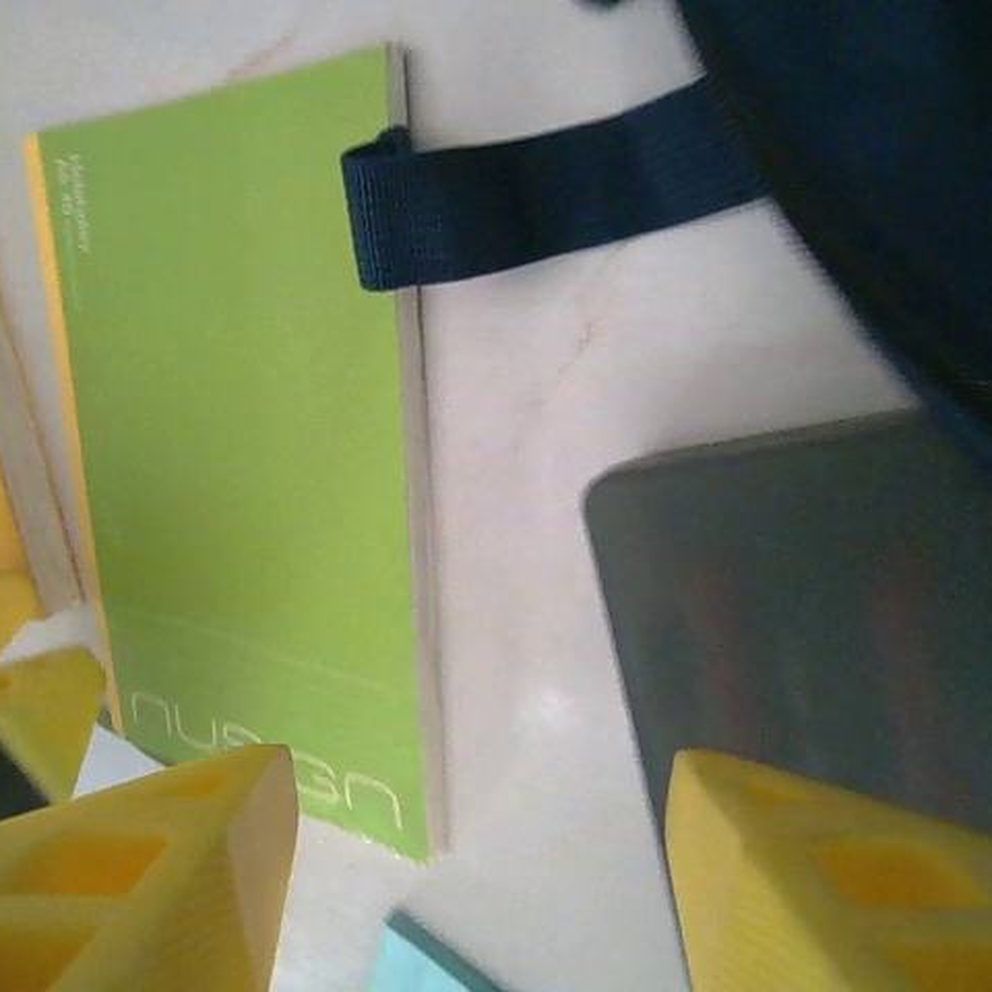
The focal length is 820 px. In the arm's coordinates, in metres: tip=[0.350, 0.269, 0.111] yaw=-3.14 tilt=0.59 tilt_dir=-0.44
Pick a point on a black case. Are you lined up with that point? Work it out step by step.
Black case: pixel (807, 610)
Where the gripper would land: (683, 599)
Offset right in the image ≈ 0.022 m
Offset up in the image ≈ 0.003 m
Image right, in the arm's axes = (cos(yaw), sin(yaw)) = (cos(-3.14), sin(-3.14)) = (-1.000, -0.002)
Image up, in the arm's axes = (-sin(yaw), cos(yaw)) = (0.002, -1.000)
Move = offset right × image right + offset up × image up = 0.022 × (-1.000, -0.002) + 0.003 × (0.002, -1.000) = (-0.022, -0.003) m
Goal = tip + move = (0.350, 0.269) + (-0.022, -0.003) = (0.328, 0.266) m
Length of the move = √((-0.022)² + (-0.003)²) = 0.022 m
Lined up (within 0.02 m)? 0.022 ≥ 0.02, so no
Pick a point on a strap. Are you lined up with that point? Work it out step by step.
Strap: pixel (538, 182)
Where the gripper would land: (683, 599)
Offset right in the image ≈ -0.038 m
Offset up in the image ≈ 0.079 m
Image right, in the arm's axes = (cos(yaw), sin(yaw)) = (cos(-3.14), sin(-3.14)) = (-1.000, -0.002)
Image up, in the arm's axes = (-sin(yaw), cos(yaw)) = (0.002, -1.000)
Move = offset right × image right + offset up × image up = -0.038 × (-1.000, -0.002) + 0.079 × (0.002, -1.000) = (0.038, -0.079) m
Goal = tip + move = (0.350, 0.269) + (0.038, -0.079) = (0.388, 0.190) m
Length of the move = √(0.038² + (-0.079)²) = 0.088 m
Lined up (within 0.02 m)? 0.088 ≥ 0.02, so no
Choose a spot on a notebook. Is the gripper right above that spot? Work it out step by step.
Notebook: pixel (249, 414)
Where the gripper would land: (683, 599)
Offset right in the image ≈ -0.136 m
Offset up in the image ≈ 0.024 m
Image right, in the arm's axes = (cos(yaw), sin(yaw)) = (cos(-3.14), sin(-3.14)) = (-1.000, -0.002)
Image up, in the arm's axes = (-sin(yaw), cos(yaw)) = (0.002, -1.000)
Move = offset right × image right + offset up × image up = -0.136 × (-1.000, -0.002) + 0.024 × (0.002, -1.000) = (0.136, -0.024) m
Goal = tip + move = (0.350, 0.269) + (0.136, -0.024) = (0.486, 0.245) m
Length of the move = √(0.136² + (-0.024)²) = 0.138 m
Lined up (within 0.02 m)? 0.138 ≥ 0.02, so no
